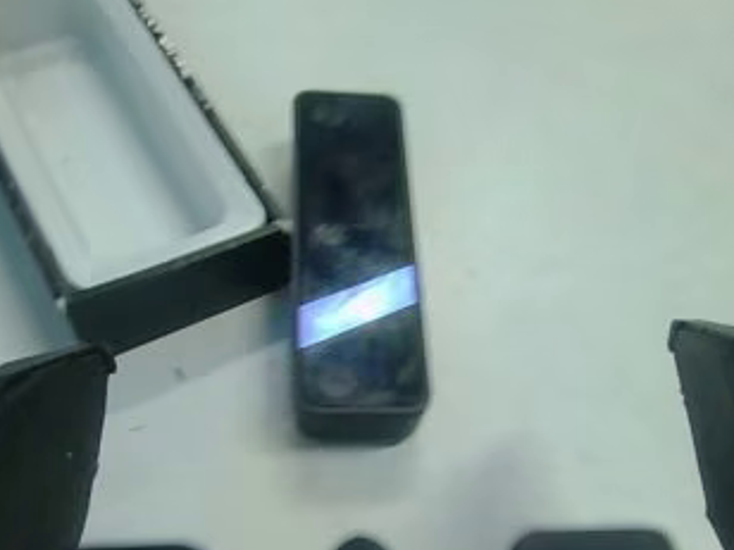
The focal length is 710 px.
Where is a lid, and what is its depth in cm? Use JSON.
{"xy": [58, 27], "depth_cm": 18.9}
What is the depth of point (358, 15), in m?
0.219
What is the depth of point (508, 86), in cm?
20.9
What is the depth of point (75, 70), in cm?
18.8
